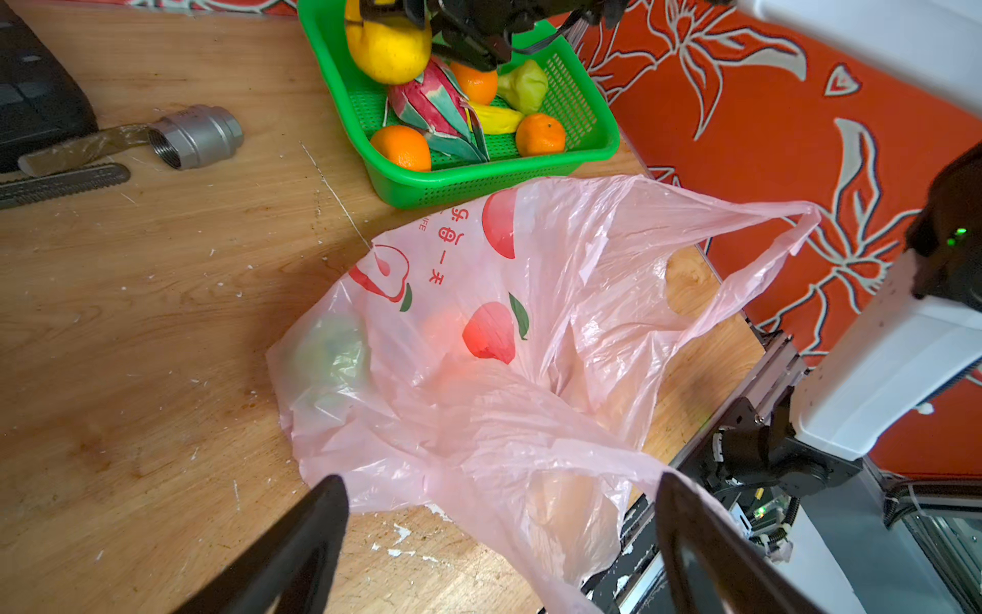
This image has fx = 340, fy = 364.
### What horizontal-and-vertical displacement aligns the gripper with the dragon fruit at x=435, y=106?
left by 73 mm and up by 92 mm

### Report the depth value at the dragon fruit at x=435, y=106.
approx. 410 mm

### Right or left: which way to slide the gripper toward the greenish fruit at x=331, y=351?
left

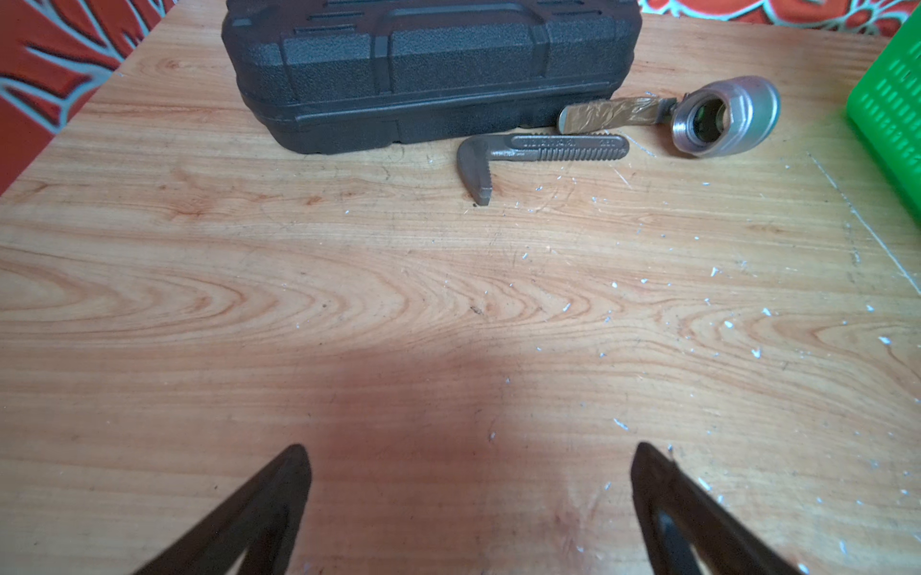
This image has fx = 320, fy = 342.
### What horizontal-and-vertical displacement aligns the gripper with the metal socket at x=723, y=117?
right by 173 mm and up by 81 mm

### Report the depth value at the metal socket at x=723, y=117.
approx. 216 mm

### Right or left: which way to slide the gripper toward the black case at x=428, y=65?
left

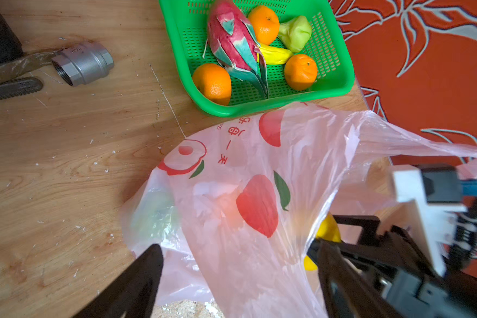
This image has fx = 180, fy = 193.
### What horizontal-and-vertical displacement aligns the gripper with the grey metal pipe fitting at x=82, y=63?
left by 212 mm and up by 75 mm

### Report the depth value at the grey metal pipe fitting at x=82, y=63.
approx. 249 mm

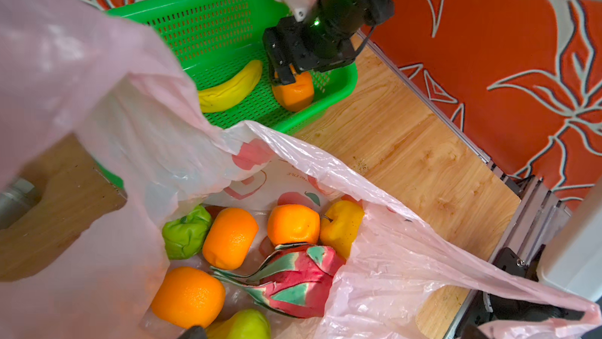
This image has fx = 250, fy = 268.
### What horizontal-and-vertical displacement aligns the gripper with the orange at x=296, y=92?
left by 54 mm and up by 39 mm

### Report the depth value at the dragon fruit at x=296, y=285.
approx. 295 mm

